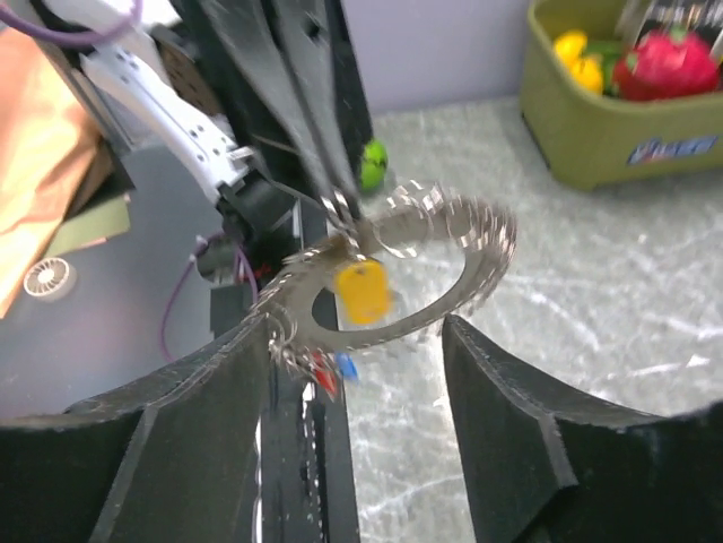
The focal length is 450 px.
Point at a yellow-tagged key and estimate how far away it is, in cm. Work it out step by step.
Pixel: (363, 285)
Edge pixels: (343, 301), (386, 282)
Size in pixels = √((386 − 343)² + (301 − 282)²) = 47 px
Physical size ≈ 2.0 cm
Depth = focal length × physical size / size in pixels = 450 × 2.0 / 47 = 19.1 cm
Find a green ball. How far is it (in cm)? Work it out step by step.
Pixel: (375, 158)
Edge pixels: (369, 191), (378, 140)
Size in pixels = √((378 − 369)² + (191 − 140)²) = 52 px
Physical size ≈ 7.5 cm
Depth = focal length × physical size / size in pixels = 450 × 7.5 / 52 = 64.9 cm
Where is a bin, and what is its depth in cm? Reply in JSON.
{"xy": [595, 140], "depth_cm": 57.0}
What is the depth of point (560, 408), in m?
0.073
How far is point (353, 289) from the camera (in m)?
0.185
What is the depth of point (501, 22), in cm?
70.6
